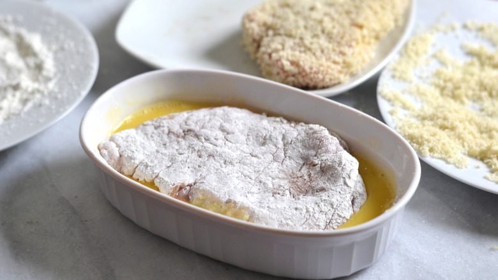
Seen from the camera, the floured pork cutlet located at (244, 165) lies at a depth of 382 mm.
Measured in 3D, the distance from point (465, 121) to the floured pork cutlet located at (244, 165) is 142 mm.
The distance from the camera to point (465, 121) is 431 mm.
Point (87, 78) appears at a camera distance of 472 mm.
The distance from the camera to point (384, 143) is 388 mm.
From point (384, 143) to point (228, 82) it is 104 mm.
